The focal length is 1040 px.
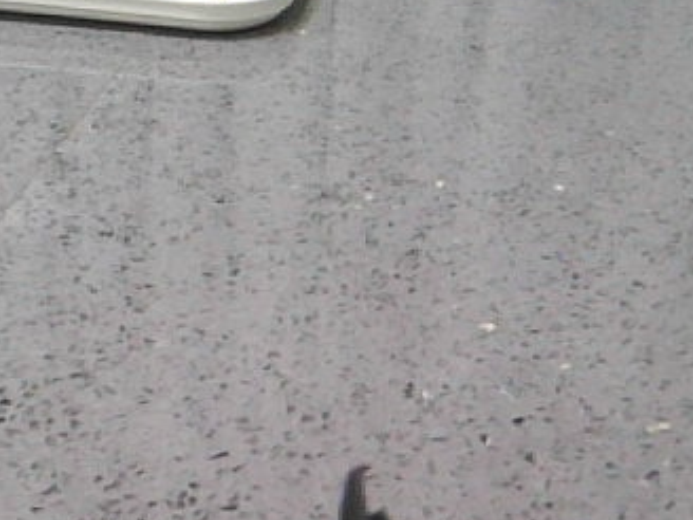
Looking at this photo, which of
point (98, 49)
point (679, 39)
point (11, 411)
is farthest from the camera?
point (679, 39)

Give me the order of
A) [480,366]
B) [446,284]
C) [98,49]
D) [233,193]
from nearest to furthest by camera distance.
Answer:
1. [480,366]
2. [446,284]
3. [233,193]
4. [98,49]

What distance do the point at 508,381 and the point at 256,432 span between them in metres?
0.057

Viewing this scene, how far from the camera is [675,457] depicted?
207mm

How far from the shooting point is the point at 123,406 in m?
0.210

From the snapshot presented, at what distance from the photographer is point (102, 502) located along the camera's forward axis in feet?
0.613

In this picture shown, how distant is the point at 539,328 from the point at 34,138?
0.162 meters

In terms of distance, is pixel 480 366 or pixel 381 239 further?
pixel 381 239

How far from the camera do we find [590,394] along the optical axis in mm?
222

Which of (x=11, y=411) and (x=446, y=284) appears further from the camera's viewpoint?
(x=446, y=284)

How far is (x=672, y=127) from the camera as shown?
1.126 ft

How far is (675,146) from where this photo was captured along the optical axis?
331mm

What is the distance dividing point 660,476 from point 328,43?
0.768 ft

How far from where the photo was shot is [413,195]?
0.293 m

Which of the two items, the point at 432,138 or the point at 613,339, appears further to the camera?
the point at 432,138

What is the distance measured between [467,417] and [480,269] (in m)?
0.059

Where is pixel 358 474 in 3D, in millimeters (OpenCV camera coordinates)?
(2, 40, 190)

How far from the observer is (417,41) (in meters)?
0.398

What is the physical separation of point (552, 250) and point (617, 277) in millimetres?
19

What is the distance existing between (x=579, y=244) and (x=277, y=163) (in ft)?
0.293

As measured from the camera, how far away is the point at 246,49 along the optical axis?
1.244 feet

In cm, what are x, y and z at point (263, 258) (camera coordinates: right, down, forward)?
(-2.1, 0.0, 26.0)

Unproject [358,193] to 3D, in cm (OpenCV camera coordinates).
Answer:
(0.3, -1.9, 29.2)
